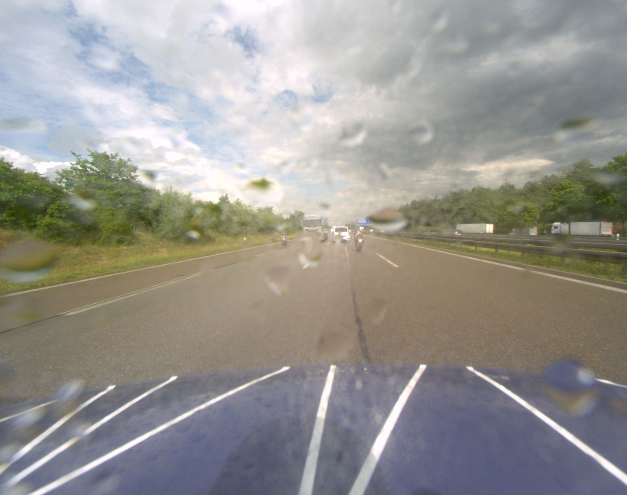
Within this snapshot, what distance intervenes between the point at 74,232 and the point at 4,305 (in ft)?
43.7

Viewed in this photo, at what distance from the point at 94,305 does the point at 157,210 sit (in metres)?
22.1

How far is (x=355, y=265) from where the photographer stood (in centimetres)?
1231

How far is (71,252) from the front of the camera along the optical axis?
1726cm

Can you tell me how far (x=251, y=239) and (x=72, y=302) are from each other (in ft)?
125

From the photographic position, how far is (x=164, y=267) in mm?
14252

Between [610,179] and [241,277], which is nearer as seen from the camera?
[241,277]

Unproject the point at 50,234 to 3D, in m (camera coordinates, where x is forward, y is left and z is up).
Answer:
(16.95, 15.41, 0.81)

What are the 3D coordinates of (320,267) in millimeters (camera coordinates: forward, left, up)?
(11747, -381, -878)

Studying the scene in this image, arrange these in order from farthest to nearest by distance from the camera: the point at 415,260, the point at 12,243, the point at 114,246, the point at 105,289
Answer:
the point at 114,246
the point at 12,243
the point at 415,260
the point at 105,289

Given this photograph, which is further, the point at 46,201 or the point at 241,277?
the point at 46,201

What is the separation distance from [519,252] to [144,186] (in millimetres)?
29576

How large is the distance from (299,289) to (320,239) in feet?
87.0

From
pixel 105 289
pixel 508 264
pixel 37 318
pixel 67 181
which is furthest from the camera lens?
pixel 67 181

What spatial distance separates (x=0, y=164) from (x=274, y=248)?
698 inches

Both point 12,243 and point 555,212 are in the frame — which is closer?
point 12,243

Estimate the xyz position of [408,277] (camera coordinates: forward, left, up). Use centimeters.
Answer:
(879, -322, -100)

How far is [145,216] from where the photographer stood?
26.1m

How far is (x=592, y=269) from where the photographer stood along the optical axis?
7.51 metres

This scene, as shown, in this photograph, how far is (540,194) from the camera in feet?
230

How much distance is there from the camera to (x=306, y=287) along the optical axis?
25.7ft

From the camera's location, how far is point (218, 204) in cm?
4549

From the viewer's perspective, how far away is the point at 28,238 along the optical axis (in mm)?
16123
